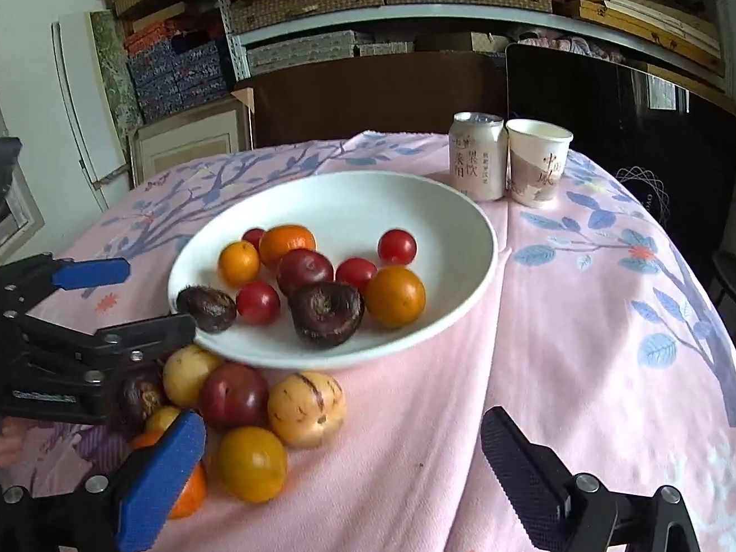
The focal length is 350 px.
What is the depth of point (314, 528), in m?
0.14
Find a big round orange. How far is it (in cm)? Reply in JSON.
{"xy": [396, 293], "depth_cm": 19.4}
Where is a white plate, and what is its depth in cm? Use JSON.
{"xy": [346, 209], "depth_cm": 33.6}
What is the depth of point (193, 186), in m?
0.50
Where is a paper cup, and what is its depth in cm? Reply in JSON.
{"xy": [539, 146], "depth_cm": 26.3}
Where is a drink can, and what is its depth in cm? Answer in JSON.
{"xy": [476, 136], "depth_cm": 29.0}
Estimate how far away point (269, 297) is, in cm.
22.2
